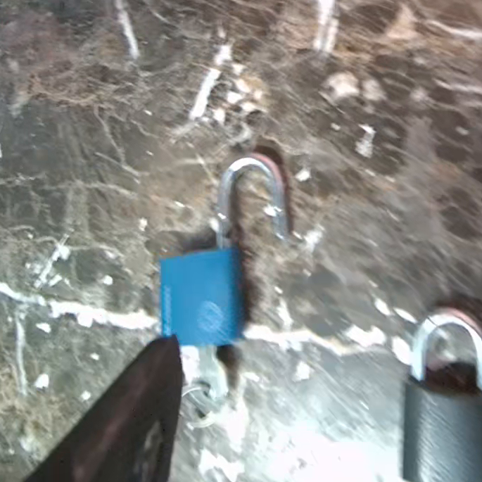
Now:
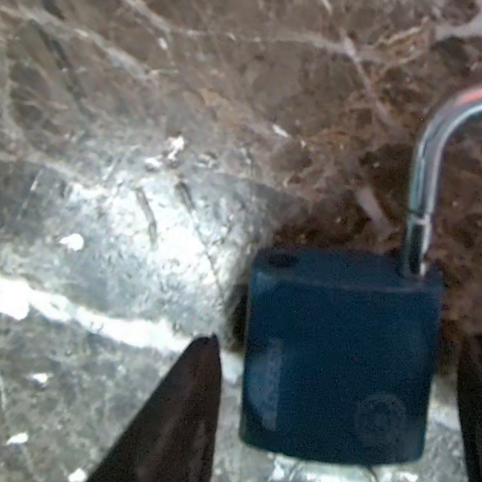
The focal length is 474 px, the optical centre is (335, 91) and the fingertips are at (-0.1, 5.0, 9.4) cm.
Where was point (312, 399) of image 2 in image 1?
[182, 313]
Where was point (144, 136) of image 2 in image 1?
[132, 222]
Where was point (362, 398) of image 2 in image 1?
[200, 307]
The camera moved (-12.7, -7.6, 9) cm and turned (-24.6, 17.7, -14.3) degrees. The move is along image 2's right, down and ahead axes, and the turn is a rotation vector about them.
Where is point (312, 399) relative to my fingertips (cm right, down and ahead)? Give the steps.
In image 1: (182, 313)
Lens distortion: small
With the camera's turn undone = (182, 313) rotated by (24.6, -17.7, 14.3) degrees = (-12, 47)
Shift in y = 47 − 399 = -352 px
Pixels from centre = 47 − 91 = -44 px
Depth = (focal length × move down − pixels from centre × move ahead) / shift = (474 × (-7.6) − (-44) × 9) / (-352) = (-3602.4 − (-396)) / (-352) = -3206.4 / (-352) = 9.1 cm
Right of the camera ≈ -0.4 cm
Down from the camera ≈ 5.5 cm
Offset = (right, down, depth) − fingertips = (-0.4, 5.5, 9.1) − (-0.1, 5.0, 9.4) = (-0.3, 0.5, -0.3) cm
Between the fingers? yes
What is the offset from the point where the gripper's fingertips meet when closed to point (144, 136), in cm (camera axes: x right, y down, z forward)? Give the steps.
In image 1: (132, 222)
Lens distortion: small
With the camera's turn undone = (132, 222) rotated by (24.6, -17.7, 14.3) degrees = (-81, -67)
Shift in x = -81 − 144 = -225 px
Pixels from centre = -81 − 335 = -416 px
Depth = (focal length × move right − pixels from centre × move ahead) / shift = (474 × (-12.7) − (-416) × 9) / (-225) = (-6019.8 − (-3744)) / (-225) = -2275.8 / (-225) = 10.1 cm
Right of the camera = (x − centre x) × depth / focal length = (144 − 335) × 10.1 / 474 = -4.1 cm
Down from the camera = (y − centre y) × depth / focal length = (136 − 91) × 10.1 / 474 = 1.0 cm
Offset = (right, down, depth) − fingertips = (-4.1, 1.0, 10.1) − (-0.1, 5.0, 9.4) = (-4.0, -4.0, 0.7) cm
Between the fingers? no
